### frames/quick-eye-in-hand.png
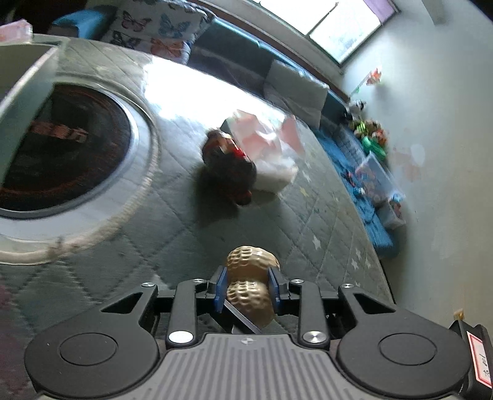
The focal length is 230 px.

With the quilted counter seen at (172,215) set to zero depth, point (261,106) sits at 0.333 m.
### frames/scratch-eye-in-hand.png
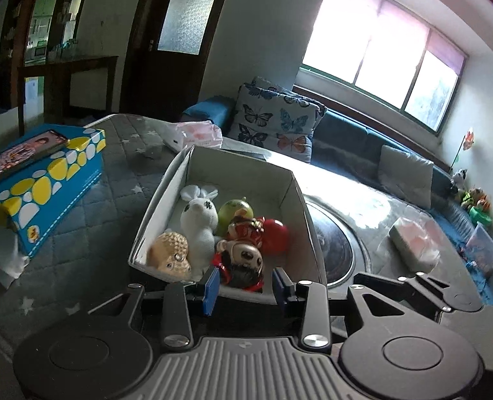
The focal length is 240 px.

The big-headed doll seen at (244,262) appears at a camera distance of 0.248 m.
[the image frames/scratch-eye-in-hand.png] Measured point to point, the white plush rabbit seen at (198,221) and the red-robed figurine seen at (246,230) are 0.062 m apart.
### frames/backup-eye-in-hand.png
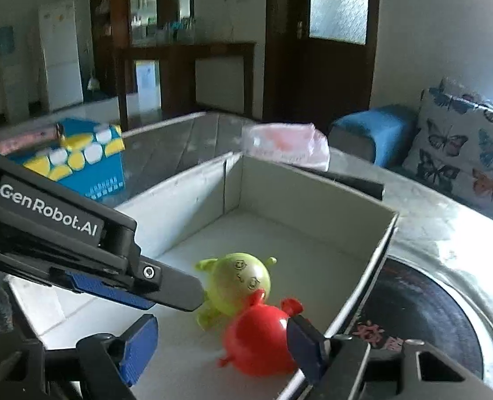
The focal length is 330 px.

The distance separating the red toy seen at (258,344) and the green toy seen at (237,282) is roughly 0.052 m.
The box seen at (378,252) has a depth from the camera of 0.234 m.
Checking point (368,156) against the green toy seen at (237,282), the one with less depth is the green toy seen at (237,282).
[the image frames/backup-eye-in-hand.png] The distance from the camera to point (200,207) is 0.347 m.
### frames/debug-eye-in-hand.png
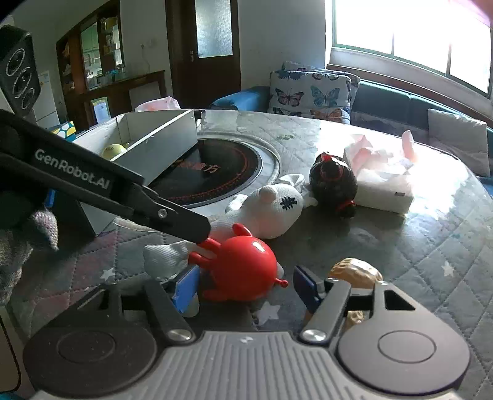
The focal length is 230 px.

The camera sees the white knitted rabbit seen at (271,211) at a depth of 0.197 m.
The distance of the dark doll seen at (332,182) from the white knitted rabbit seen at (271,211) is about 0.077 m.
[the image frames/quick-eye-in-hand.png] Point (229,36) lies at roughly 1.338 m from the camera.
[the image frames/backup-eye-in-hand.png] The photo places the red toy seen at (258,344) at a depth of 0.186 m.
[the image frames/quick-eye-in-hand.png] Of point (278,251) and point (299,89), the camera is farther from point (299,89).
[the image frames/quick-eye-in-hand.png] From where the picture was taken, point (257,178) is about 0.292 m away.
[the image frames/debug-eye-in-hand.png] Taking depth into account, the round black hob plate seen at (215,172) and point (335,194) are 0.189 m apart.
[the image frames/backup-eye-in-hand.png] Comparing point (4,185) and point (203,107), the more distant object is point (203,107).
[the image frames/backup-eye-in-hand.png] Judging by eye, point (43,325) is 0.211 m from the camera.
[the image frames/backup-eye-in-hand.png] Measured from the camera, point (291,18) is 2.293 m away.
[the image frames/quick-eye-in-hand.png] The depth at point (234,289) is 0.147 m.
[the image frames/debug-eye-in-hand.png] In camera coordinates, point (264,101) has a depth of 1.553 m.
